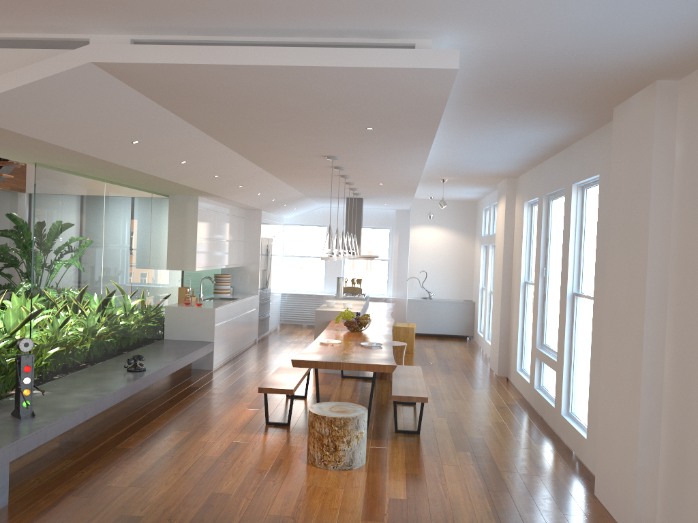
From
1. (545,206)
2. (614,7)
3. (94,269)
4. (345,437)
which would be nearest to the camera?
(614,7)

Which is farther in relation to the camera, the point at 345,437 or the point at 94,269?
the point at 94,269

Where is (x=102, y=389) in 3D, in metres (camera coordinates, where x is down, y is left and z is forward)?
(1.09, 2.10, 5.15)

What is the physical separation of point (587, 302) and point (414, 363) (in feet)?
13.3

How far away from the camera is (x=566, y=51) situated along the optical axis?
3.08 metres

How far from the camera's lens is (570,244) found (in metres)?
5.56

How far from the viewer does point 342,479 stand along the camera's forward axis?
4.34 metres

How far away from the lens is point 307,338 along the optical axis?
1104 centimetres

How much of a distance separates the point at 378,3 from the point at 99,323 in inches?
191

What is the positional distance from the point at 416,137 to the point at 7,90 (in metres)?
2.74

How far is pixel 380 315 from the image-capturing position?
883cm

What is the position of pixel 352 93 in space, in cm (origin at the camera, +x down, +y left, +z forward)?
(-94, -2, 338)

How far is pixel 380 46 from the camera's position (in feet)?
9.99

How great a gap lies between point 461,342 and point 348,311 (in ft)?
15.8

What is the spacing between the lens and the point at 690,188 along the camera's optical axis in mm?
3308

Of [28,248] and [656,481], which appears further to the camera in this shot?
[28,248]

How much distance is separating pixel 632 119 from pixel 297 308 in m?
9.67

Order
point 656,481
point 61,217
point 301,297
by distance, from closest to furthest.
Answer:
point 656,481
point 61,217
point 301,297

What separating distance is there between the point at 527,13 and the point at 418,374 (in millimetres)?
4263

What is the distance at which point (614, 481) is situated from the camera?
3.89 metres

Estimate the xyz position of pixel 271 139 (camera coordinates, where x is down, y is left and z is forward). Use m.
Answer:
(-1.00, 0.63, 4.93)

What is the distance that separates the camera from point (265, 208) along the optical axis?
10.3 metres
